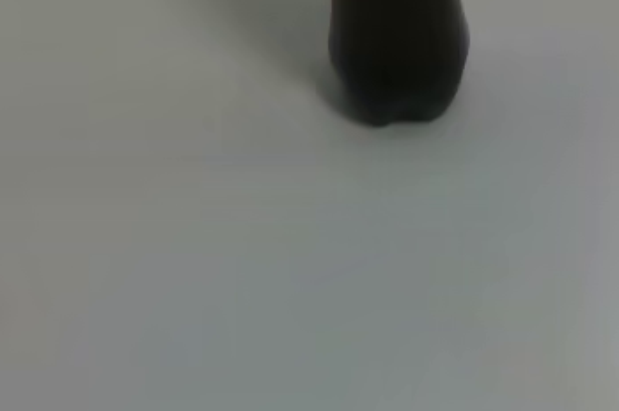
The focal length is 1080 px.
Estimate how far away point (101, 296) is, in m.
0.45
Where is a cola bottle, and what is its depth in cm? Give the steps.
Location: (396, 20)
Opposite edges: (330, 21), (463, 12)
Size in the image = √((463 - 330)² + (21 - 12)²) = 133 px
Actual size ≈ 5.7 cm
Depth = focal length · actual size / size in the image = 1080 · 5.7 / 133 = 46.3 cm
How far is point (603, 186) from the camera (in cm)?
48.3
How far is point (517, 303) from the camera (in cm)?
44.7
